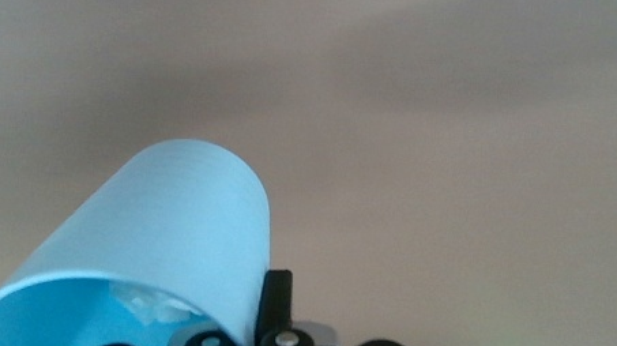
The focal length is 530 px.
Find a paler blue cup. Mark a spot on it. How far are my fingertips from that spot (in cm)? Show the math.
Where the fingertips would meet: pixel (262, 294), depth ≈ 16.4 cm
Paler blue cup: pixel (162, 254), depth ≈ 12.7 cm
Forward = object depth - fingertip depth = 12.7 - 16.4 = -3.7 cm
Right of the fingertips ≈ -2.2 cm
Down from the fingertips ≈ -2.3 cm
Straight-line distance = √(forward² + right² + down²) = √((-3.7)² + (-2.2)² + (-2.3)²) = 4.9 cm
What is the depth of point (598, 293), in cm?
38.2
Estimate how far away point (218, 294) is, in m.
0.13
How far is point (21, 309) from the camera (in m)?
0.15
